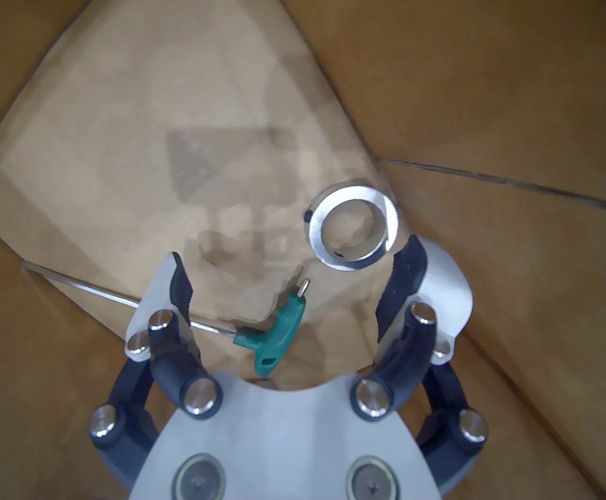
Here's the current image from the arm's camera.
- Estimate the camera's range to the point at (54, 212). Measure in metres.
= 0.127
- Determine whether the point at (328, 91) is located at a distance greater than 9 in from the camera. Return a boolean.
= False
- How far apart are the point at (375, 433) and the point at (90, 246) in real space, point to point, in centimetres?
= 17.7
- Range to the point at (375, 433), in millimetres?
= 52
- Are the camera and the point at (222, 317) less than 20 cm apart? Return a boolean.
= True
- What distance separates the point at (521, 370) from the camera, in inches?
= 4.1
